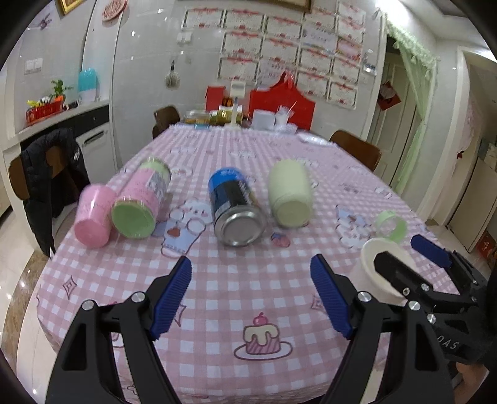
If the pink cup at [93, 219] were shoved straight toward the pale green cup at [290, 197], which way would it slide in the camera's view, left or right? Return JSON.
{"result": "right"}
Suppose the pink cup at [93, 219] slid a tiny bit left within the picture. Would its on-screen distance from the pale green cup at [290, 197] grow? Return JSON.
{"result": "yes"}
